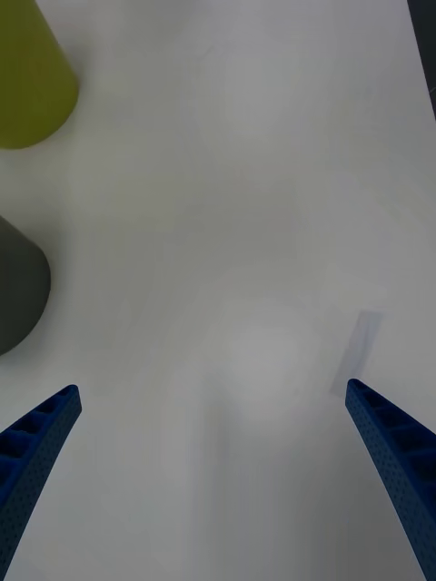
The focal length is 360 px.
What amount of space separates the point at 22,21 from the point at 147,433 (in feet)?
1.47

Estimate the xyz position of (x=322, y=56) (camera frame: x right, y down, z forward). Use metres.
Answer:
(0.130, -0.292, 0.438)

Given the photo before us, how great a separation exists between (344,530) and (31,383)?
334 mm

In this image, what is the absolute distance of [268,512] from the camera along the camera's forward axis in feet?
0.97

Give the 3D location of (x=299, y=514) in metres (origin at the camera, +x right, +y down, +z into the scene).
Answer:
(0.068, 0.182, 0.290)

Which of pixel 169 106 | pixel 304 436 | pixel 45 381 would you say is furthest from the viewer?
pixel 169 106

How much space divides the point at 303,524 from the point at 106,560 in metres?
0.17

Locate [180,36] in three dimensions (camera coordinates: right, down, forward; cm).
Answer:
(-5.1, -35.8, 49.5)

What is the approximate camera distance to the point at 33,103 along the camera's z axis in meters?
0.44

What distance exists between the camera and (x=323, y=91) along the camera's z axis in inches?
16.64

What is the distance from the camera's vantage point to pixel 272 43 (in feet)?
1.50

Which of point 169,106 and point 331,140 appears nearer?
point 331,140

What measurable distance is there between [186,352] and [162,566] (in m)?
0.18

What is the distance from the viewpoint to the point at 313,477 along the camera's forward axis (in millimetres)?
297

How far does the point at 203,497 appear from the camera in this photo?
310mm

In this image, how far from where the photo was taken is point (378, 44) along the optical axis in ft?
1.41

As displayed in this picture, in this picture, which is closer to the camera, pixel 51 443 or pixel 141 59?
pixel 51 443

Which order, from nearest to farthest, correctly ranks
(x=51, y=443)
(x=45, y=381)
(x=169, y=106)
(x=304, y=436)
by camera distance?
(x=51, y=443), (x=304, y=436), (x=45, y=381), (x=169, y=106)

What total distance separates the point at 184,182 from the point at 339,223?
183 mm

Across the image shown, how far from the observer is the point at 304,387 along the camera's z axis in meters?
0.32

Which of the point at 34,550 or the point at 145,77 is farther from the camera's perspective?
the point at 145,77

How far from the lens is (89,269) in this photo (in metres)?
0.41

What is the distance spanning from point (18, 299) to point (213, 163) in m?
0.26
